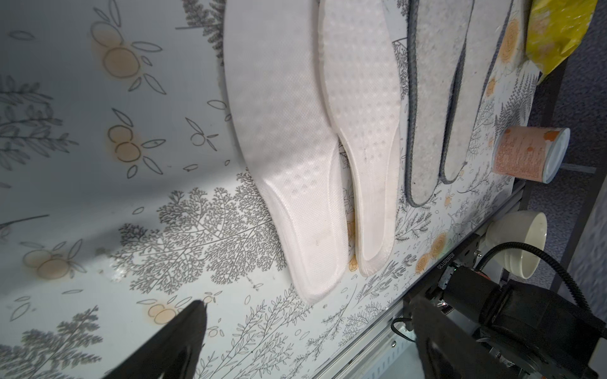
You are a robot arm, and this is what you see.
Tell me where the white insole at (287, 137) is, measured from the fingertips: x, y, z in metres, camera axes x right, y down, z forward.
(-0.012, -0.081, 0.042)

